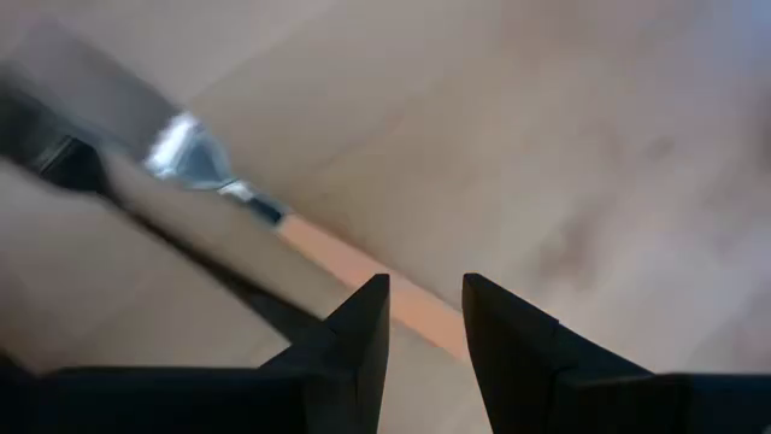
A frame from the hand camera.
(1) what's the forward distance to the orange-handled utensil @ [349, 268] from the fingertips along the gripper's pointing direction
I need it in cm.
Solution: 5.5 cm
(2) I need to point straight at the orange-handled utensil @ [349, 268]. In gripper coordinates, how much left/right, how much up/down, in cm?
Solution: 2.7 cm left, 2.1 cm down
